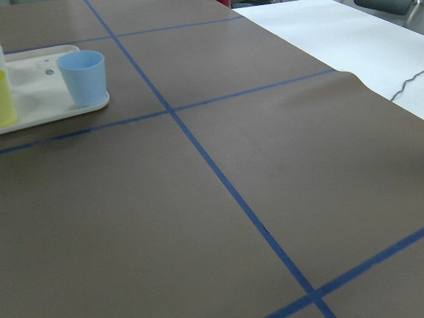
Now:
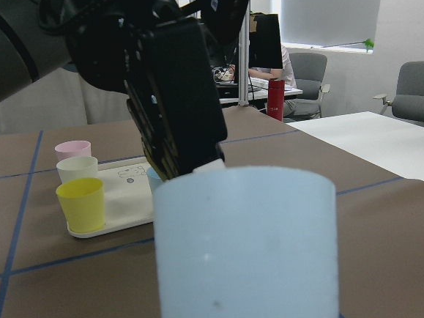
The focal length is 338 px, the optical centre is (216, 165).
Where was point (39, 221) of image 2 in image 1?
out of view
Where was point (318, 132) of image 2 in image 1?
[265, 20]
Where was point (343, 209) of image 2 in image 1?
[270, 102]
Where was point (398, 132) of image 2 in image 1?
[348, 22]
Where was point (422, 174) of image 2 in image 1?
[358, 67]
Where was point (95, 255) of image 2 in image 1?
[6, 152]
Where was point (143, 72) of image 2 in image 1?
out of view
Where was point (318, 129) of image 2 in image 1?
[269, 16]
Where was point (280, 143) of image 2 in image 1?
[220, 31]
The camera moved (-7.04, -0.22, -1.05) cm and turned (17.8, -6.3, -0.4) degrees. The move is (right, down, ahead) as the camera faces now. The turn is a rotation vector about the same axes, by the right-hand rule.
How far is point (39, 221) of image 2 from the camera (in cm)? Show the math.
Same point in image 1: out of view, so can't triangulate
Estimated depth ~ 64.1 cm
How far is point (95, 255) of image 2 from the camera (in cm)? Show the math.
Same point in image 1: (6, 152)
Lens distortion: small
With the camera's turn undone = (6, 152) rotated by (-17.8, 6.3, 0.4) degrees = (48, 256)
Parallax in x = 48 - 95 = -47 px
Pixels from centre = 48 - 216 = -168 px
Depth = (focal length * move right - pixels from centre * move ahead) / parallax = (338 * (-7.04) - (-168) * (-1.05)) / (-47) = (-2379.52 - 176.4) / (-47) = -2555.92 / (-47) = 54.4 cm
